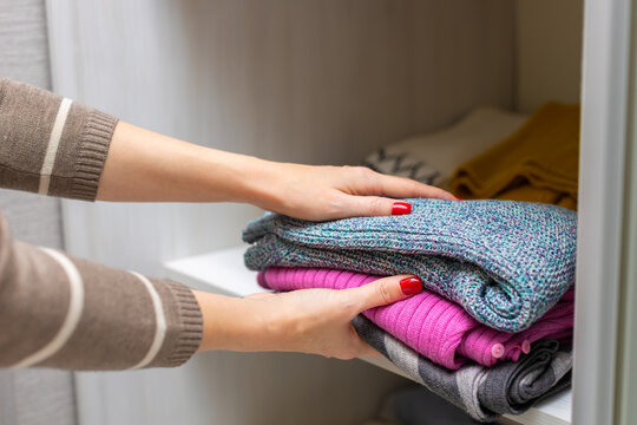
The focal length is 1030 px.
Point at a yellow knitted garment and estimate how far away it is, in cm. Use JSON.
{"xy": [529, 162], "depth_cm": 110.0}
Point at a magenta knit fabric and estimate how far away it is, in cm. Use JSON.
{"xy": [434, 319], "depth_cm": 84.9}
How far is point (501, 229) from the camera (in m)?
0.86
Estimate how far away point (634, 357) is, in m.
0.76
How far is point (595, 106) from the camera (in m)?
0.73
